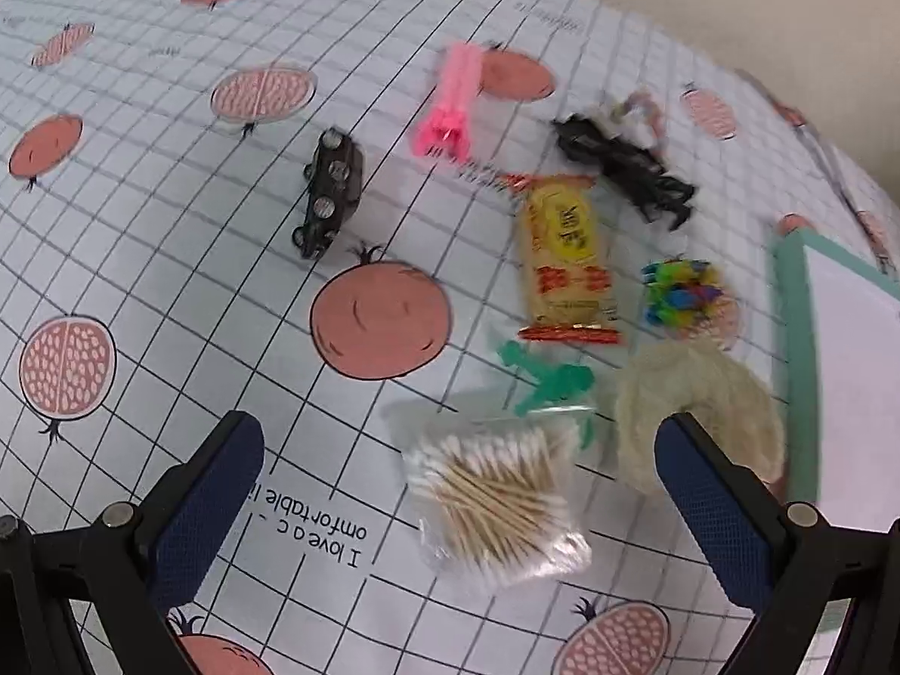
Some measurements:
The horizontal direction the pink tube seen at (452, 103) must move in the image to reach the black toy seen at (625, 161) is right.
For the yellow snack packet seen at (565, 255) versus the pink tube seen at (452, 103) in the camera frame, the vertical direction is down.
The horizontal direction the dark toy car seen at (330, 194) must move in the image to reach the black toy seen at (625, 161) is right.
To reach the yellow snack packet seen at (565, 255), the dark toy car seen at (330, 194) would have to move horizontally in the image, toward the right.
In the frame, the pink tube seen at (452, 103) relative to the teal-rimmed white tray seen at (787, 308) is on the left.
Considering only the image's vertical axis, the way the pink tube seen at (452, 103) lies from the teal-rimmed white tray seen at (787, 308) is up.
